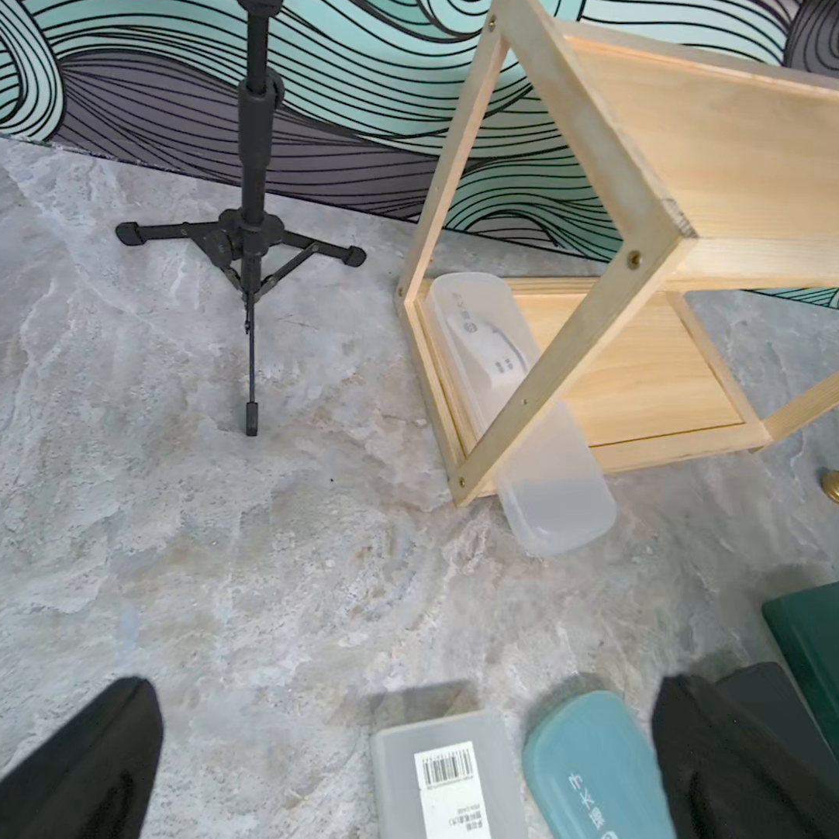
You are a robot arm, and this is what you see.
> How far do I need to slide sideways to line up with the shelved frosted case at (557,483)?
right by 0.100 meters
> Determine the axial distance between the fingertips and the shelved frosted case at (557,483).
0.225 meters
